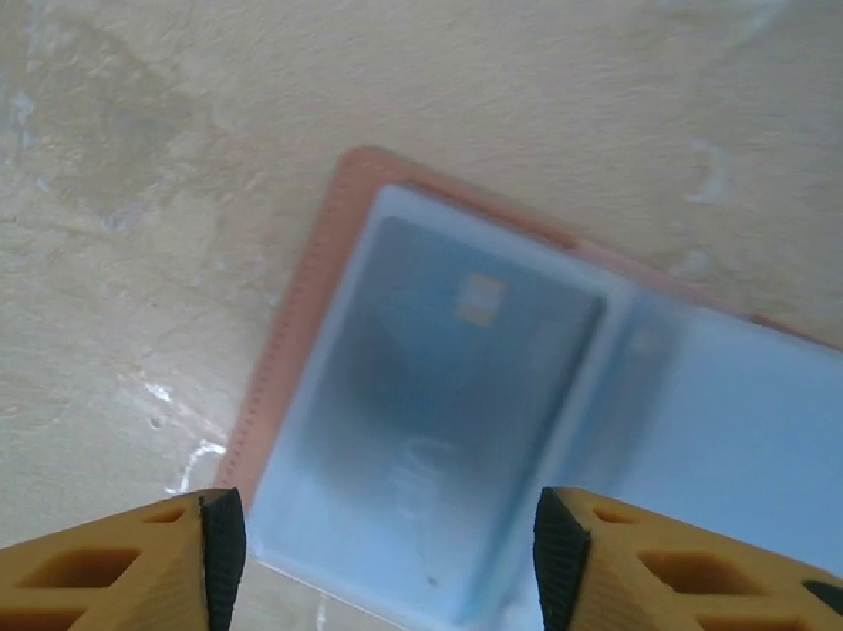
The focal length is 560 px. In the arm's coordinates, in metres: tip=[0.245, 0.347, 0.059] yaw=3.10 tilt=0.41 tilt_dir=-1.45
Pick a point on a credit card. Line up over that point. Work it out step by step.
Credit card: at (431, 387)
Spot straight below the gripper: (401, 445)
Gap right in the picture ≈ 0.007 m
Gap up in the picture ≈ 0.014 m
Picture right, in the arm's axes = (cos(yaw), sin(yaw)) = (cos(3.10), sin(3.10)) = (-0.999, 0.042)
Picture up, in the arm's axes = (-sin(yaw), cos(yaw)) = (-0.042, -0.999)
Move = gap right · picture right + gap up · picture up = 0.007 · (-0.999, 0.042) + 0.014 · (-0.042, -0.999) = (-0.008, -0.014) m
Target = tip + move = (0.245, 0.347) + (-0.008, -0.014) = (0.237, 0.333) m
Distance to move = √((-0.008)² + (-0.014)²) = 0.016 m
Lined up already (within 0.02 m)? 0.016 < 0.02, so yes
